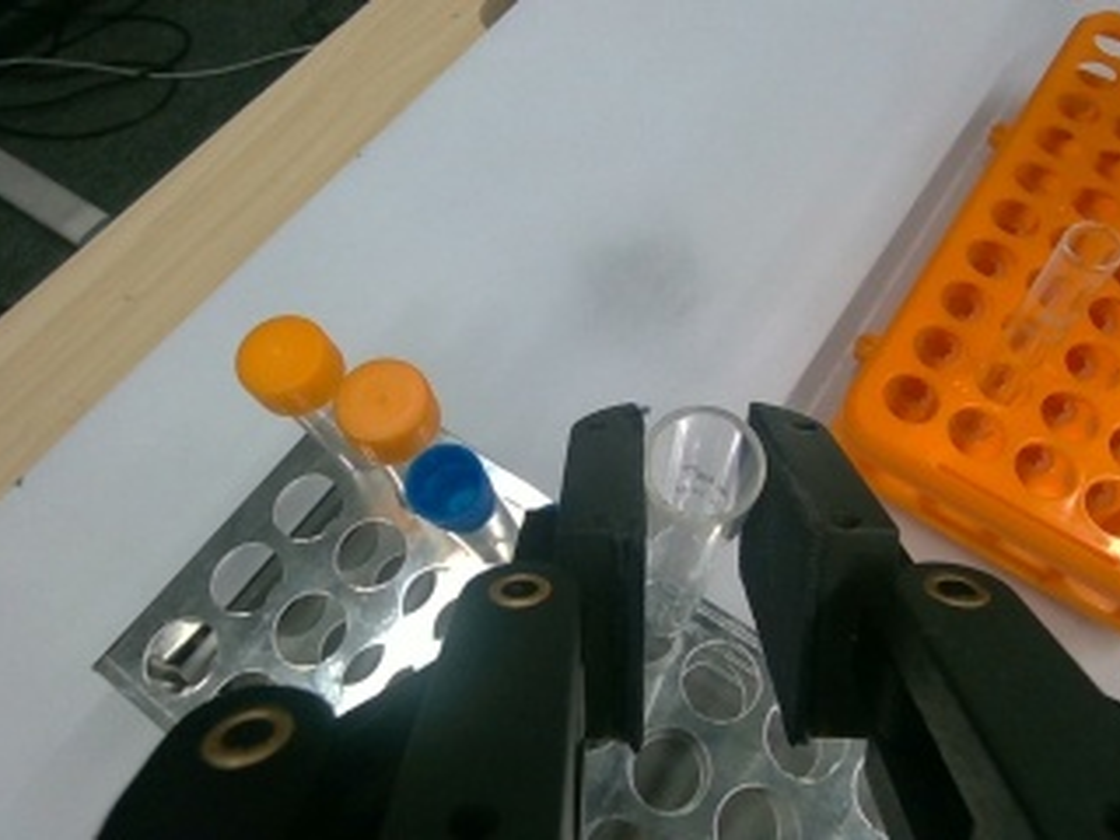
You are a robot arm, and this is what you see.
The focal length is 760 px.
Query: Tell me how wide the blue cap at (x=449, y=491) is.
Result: 17 millimetres
